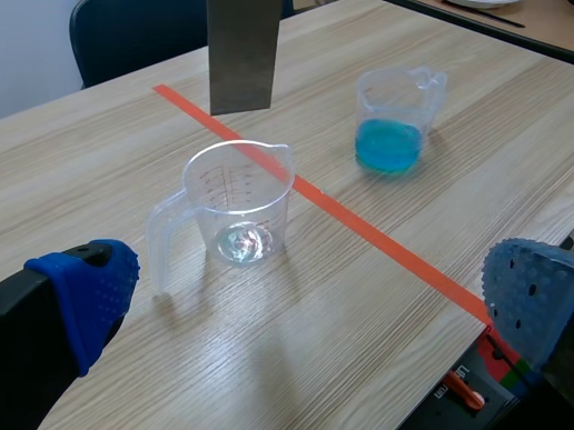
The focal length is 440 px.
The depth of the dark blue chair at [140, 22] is 72.6 centimeters.
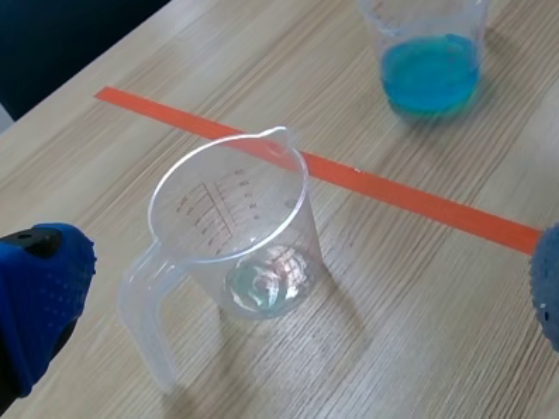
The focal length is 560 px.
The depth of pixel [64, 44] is 68.2 centimeters.
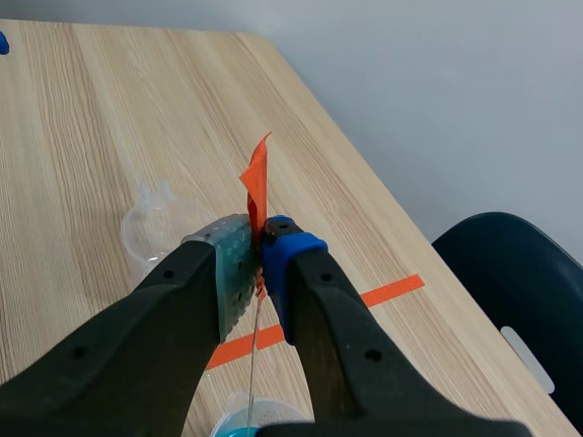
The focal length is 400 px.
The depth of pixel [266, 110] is 71.7 centimeters.
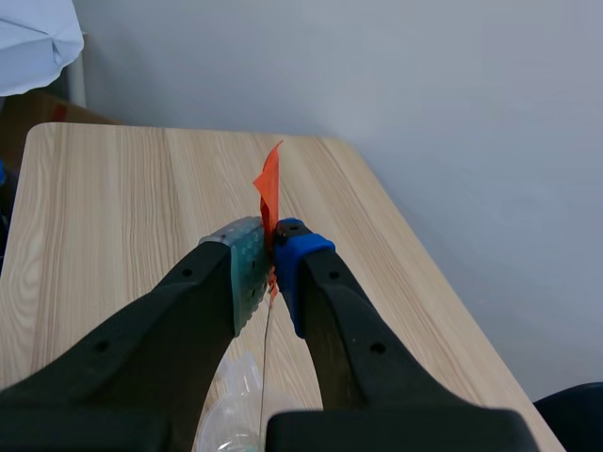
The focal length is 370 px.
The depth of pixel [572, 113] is 67.2 centimeters.
